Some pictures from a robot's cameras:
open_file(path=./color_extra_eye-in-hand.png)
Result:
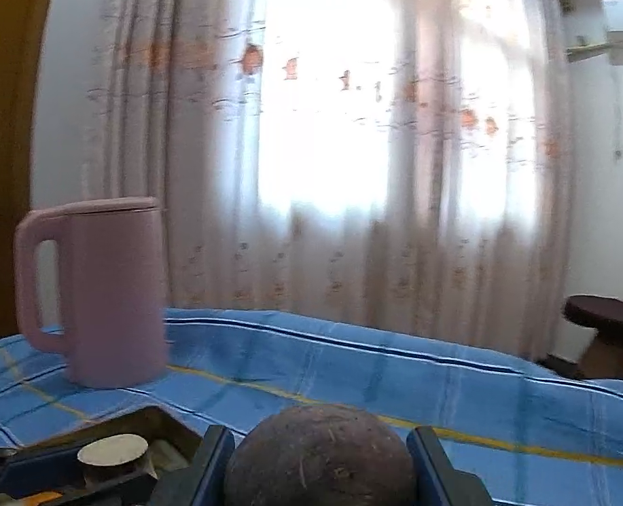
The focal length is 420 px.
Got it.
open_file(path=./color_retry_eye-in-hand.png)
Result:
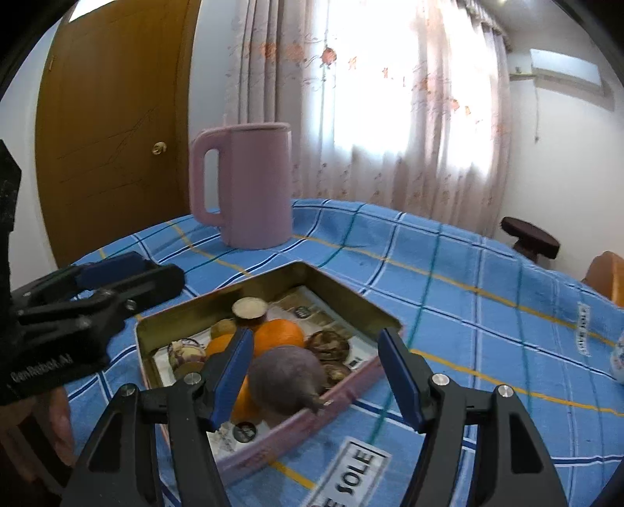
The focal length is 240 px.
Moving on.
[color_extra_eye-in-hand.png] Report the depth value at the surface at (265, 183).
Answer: 1.20 metres
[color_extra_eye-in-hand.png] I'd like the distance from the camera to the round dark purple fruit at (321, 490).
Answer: 0.08 metres
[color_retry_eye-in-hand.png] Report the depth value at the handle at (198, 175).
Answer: 0.32 metres
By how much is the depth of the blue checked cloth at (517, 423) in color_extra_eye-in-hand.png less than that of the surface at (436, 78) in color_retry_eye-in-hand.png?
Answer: 0.64 metres
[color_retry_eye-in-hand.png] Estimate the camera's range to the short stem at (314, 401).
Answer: 0.12 metres
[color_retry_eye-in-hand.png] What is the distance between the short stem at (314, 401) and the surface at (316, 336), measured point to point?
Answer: 0.08 metres
